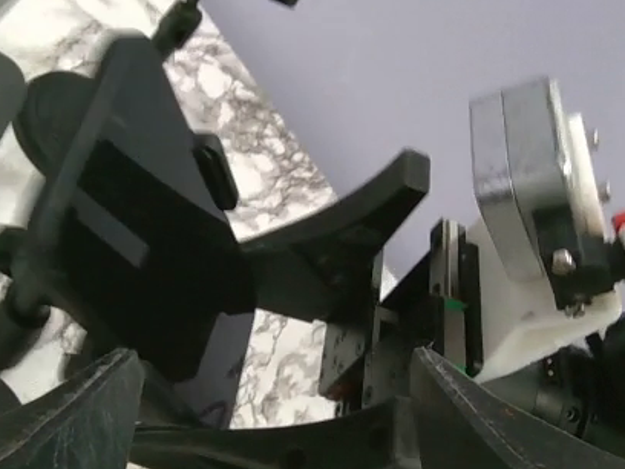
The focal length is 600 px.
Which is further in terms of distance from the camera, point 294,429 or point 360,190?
point 360,190

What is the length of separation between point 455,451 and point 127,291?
0.093m

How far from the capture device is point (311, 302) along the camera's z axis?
0.270 meters

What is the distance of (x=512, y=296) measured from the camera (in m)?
0.168

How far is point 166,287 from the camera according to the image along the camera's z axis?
173mm

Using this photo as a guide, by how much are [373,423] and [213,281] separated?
7.8 centimetres

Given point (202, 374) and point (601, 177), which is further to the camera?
point (601, 177)

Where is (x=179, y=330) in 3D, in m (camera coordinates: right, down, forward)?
(-0.041, 0.030, 0.182)

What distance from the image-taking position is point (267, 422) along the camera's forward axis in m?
0.482

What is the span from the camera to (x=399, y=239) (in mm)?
740

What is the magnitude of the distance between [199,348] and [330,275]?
75 mm

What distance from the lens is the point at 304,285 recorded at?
26.0 cm

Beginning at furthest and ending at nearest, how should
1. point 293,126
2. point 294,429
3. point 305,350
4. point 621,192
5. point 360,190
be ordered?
point 293,126
point 621,192
point 305,350
point 360,190
point 294,429

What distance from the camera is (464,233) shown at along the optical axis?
21.5 cm

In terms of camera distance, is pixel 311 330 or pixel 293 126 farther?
pixel 293 126

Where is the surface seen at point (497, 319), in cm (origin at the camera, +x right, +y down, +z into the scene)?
(5.3, 2.5, 17.3)

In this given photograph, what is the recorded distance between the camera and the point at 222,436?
19.3cm

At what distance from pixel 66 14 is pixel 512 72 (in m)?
0.430

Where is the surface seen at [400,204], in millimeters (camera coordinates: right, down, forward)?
(32, -10, 219)

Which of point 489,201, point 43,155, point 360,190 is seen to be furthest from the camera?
point 43,155

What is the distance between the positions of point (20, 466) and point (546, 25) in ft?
2.064

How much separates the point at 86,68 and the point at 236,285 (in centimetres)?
37.6

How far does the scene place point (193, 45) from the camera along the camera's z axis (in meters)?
0.663
